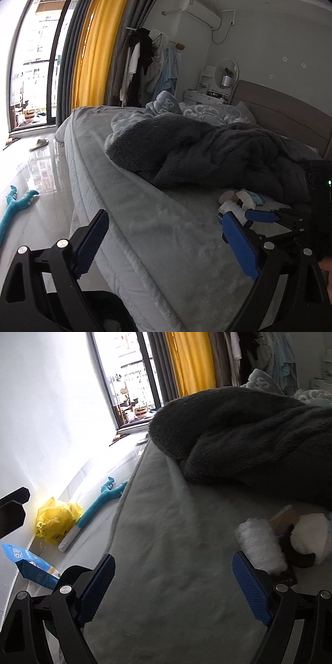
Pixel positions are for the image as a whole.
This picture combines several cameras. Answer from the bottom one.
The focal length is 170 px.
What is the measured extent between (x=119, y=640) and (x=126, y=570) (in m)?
0.09

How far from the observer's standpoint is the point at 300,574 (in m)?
0.13

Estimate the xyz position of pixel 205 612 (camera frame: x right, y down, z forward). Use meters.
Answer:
(0.036, 0.106, 0.130)

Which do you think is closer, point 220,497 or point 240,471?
point 240,471

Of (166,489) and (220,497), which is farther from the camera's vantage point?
(166,489)

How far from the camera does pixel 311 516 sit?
156 mm

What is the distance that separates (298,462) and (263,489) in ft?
0.21

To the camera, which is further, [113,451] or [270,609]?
[113,451]

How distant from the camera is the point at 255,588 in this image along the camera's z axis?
0.230ft

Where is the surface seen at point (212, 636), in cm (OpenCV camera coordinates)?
(4.0, 12.1, 10.9)

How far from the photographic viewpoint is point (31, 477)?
0.87m

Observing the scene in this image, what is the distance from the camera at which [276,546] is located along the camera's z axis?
0.422 feet

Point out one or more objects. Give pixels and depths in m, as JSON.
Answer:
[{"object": "dark fleece blanket", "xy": [285, 436], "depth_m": 0.186}, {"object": "blue packet", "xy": [32, 564], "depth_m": 0.514}, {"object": "yellow bag", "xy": [57, 522], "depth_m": 0.839}]

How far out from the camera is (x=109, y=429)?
2004 mm

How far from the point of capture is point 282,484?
0.19 m

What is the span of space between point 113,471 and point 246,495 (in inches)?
50.95

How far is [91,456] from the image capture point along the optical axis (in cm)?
158.8

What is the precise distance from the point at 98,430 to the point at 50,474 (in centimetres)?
91.3
